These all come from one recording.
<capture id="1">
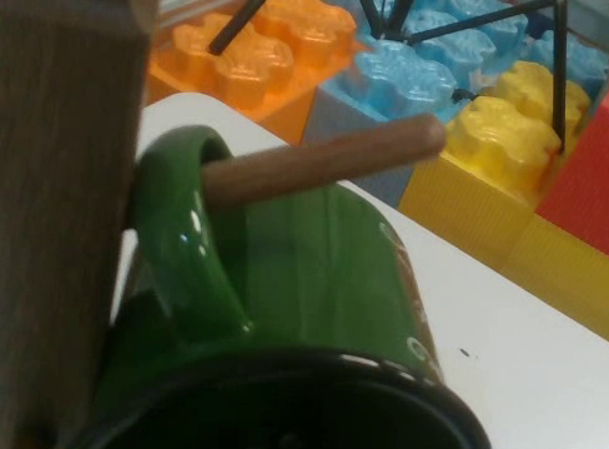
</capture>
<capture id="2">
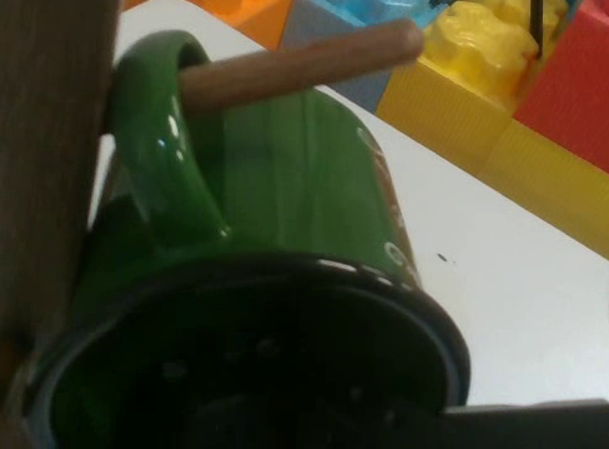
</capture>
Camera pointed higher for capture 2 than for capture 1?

no

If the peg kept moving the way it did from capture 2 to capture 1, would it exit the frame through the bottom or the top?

the bottom

